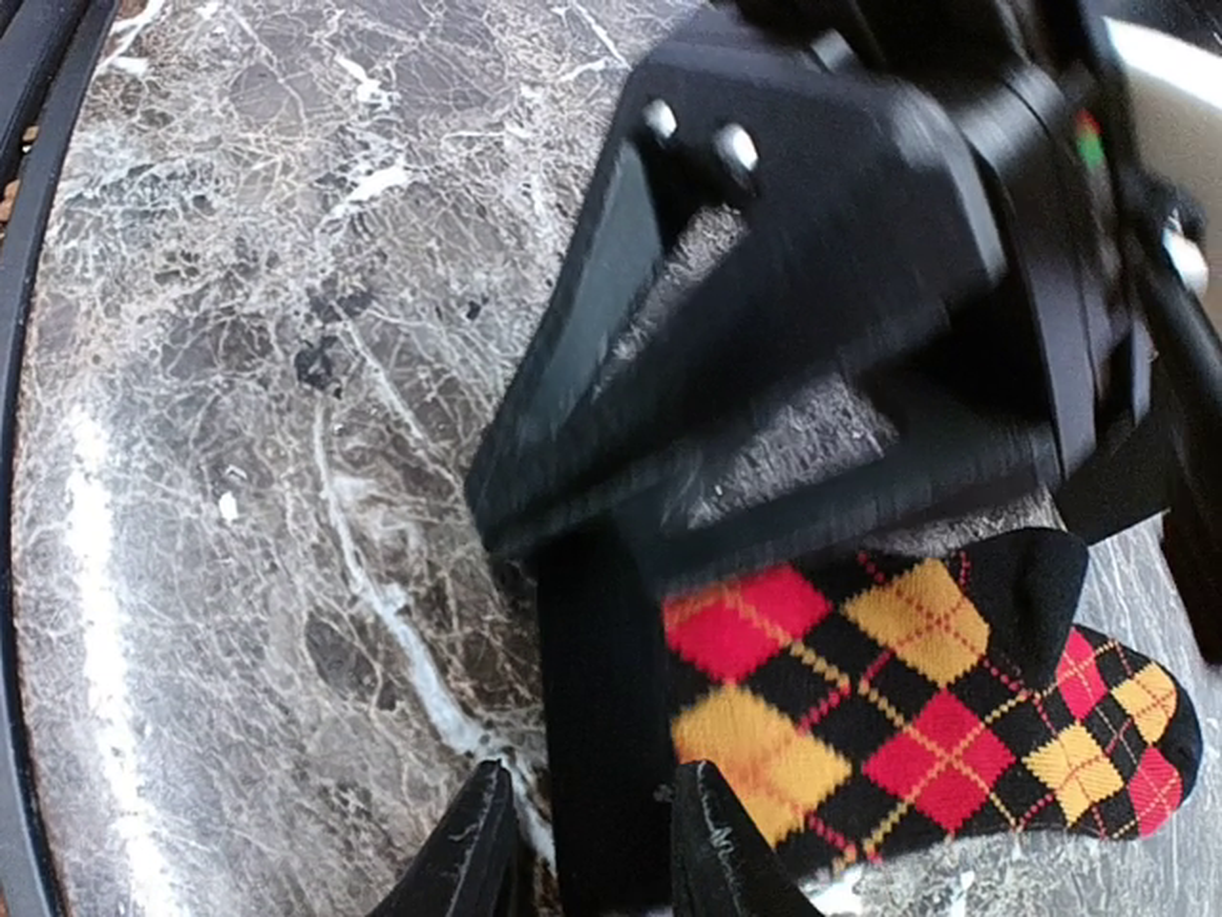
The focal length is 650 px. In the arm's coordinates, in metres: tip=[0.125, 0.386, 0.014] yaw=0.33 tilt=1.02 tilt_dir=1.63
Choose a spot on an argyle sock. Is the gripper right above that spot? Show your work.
Argyle sock: pixel (888, 705)
Going straight down, the gripper lands at: (595, 792)
Gap right in the image ≈ 0.075 m
Gap up in the image ≈ 0.015 m
Image right, in the arm's axes = (cos(yaw), sin(yaw)) = (cos(0.33), sin(0.33)) = (0.946, 0.324)
Image up, in the arm's axes = (-sin(yaw), cos(yaw)) = (-0.324, 0.946)
Move = gap right × image right + gap up × image up = 0.075 × (0.946, 0.324) + 0.015 × (-0.324, 0.946) = (0.066, 0.038) m
Target = tip + move = (0.125, 0.386) + (0.066, 0.038) = (0.191, 0.424) m
Length of the move = √(0.066² + 0.038²) = 0.076 m
Lined up (within 0.02 m)? 0.076 ≥ 0.02, so no
